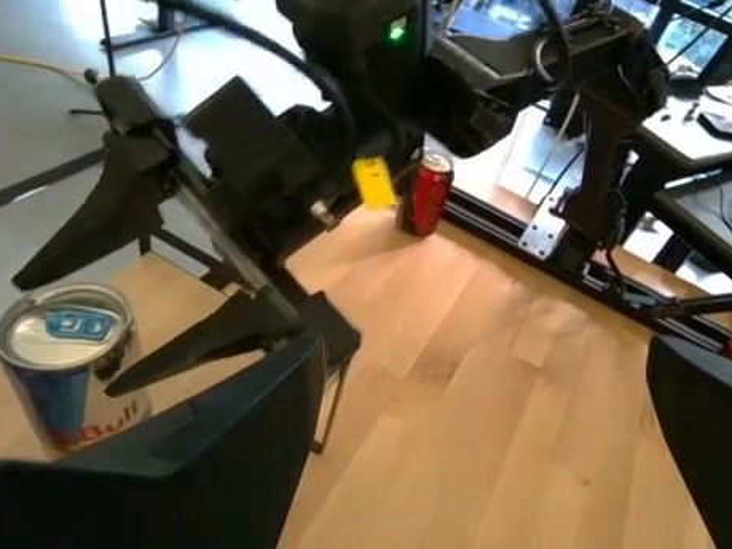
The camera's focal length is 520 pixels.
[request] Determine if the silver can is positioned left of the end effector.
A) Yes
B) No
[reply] A)
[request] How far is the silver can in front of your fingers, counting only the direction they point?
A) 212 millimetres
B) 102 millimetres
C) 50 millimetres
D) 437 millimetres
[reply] B)
